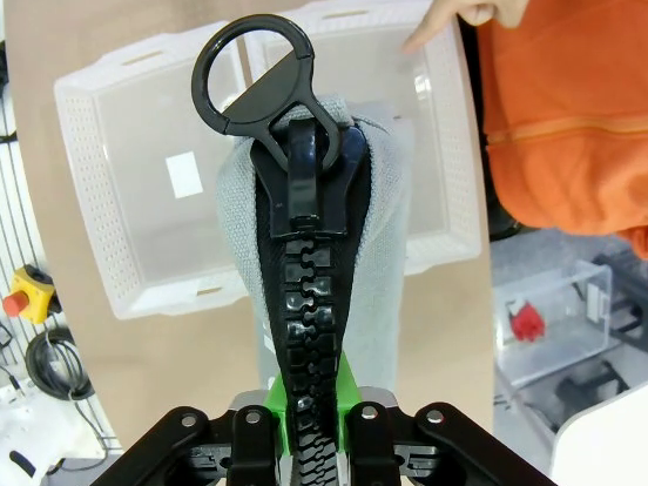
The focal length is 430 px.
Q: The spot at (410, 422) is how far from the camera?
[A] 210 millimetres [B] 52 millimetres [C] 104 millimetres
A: C
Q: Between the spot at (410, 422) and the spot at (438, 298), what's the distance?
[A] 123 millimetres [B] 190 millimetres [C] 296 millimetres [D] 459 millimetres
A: D
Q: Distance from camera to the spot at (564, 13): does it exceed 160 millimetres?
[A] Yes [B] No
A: A
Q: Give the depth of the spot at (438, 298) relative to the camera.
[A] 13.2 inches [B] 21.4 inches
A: B
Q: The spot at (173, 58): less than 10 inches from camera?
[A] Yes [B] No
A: B
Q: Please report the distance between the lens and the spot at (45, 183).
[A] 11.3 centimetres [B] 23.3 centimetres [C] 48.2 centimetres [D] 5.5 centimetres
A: C
